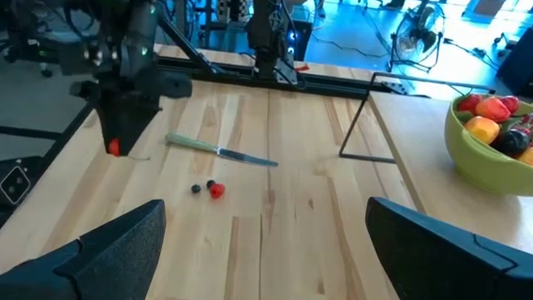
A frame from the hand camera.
Q: Is the straight-line distance from the robot's fingertips to the green two-handled bowl at (491,170) more than 75 cm?
A: No.
Q: From the camera's view, is my hand to the left of the red berry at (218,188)?
A: No.
Q: depth relative to the camera, the green two-handled bowl at (491,170) vs the red berry: farther or closer?
A: Closer.
